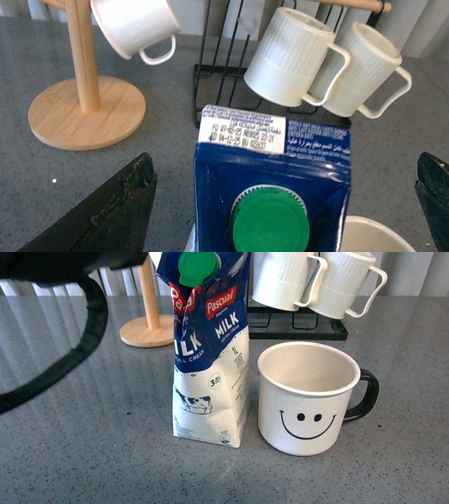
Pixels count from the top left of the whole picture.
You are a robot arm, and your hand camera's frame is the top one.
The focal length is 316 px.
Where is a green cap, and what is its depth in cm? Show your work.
Pixel: (269, 229)
Edge pixels: (228, 230), (309, 230)
Apparent size = 309 - 228 = 81 px
True size ≈ 3.1 cm
Distance from the camera = focal length × true size / apparent size = 316 × 3.1 / 81 = 12.1 cm
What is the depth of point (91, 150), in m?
0.344
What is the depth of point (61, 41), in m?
0.498
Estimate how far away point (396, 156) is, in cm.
44.6
